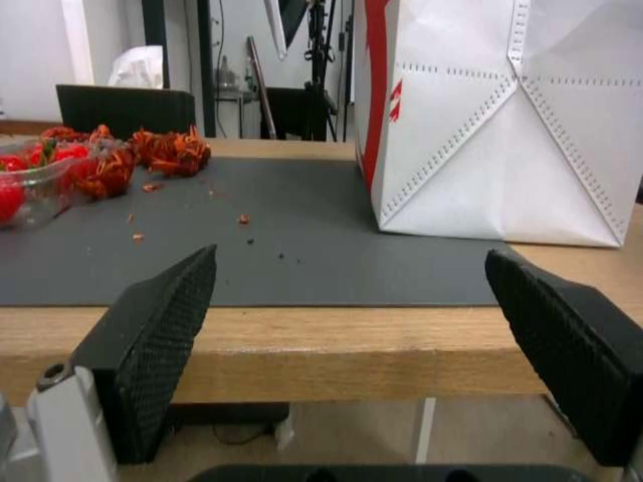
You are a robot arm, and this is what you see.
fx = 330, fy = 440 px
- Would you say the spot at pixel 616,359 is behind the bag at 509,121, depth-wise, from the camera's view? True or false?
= false
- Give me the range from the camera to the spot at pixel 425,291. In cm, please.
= 17.6
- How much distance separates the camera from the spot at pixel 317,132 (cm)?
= 222.6
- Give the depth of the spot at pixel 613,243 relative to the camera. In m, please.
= 0.240
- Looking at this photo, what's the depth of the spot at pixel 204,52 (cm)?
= 124.3
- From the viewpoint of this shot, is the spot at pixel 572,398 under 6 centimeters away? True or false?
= false
